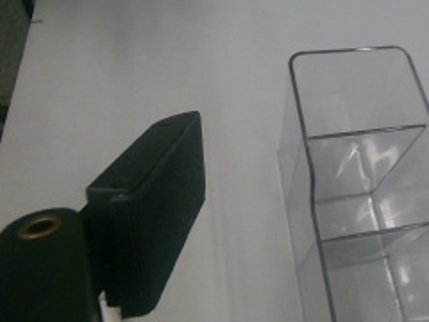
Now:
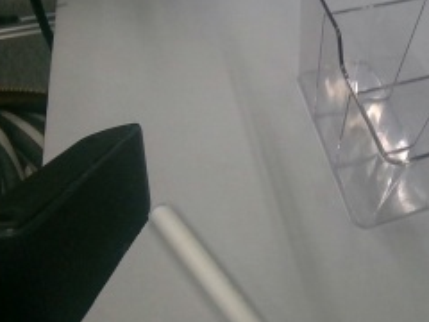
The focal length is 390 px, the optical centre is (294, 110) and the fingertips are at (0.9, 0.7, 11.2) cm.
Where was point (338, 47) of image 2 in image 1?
[310, 187]
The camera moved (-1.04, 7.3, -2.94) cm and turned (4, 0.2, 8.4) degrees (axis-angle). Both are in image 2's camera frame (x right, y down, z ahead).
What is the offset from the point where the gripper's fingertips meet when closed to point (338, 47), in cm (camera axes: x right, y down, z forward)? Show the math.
Match in image 1: (310, 187)
Lens distortion: small
Corrected for the turn = (310, 187) rotated by (-4, -0.2, -8.4) degrees = (322, 212)
Parallax in y = 212 - 47 = 165 px
Pixels from centre = 212 - 110 = 102 px
Depth = (focal length · move down - pixels from centre · move ahead) / parallax = (390 · 7.3 - 102 · (-2.94)) / 165 = (2847 - (-299.88)) / 165 = 3146.88 / 165 = 19.1 cm
Right of the camera = (x - centre x) · depth / focal length = (338 - 294) · 19.1 / 390 = 2.2 cm
Down from the camera = (y - centre y) · depth / focal length = (47 - 110) · 19.1 / 390 = -3.1 cm
Offset = (right, down, depth) - fingertips = (2.2, -3.1, 19.1) - (0.9, 0.7, 11.2) = (1.3, -3.8, 7.9) cm
Between the fingers? no
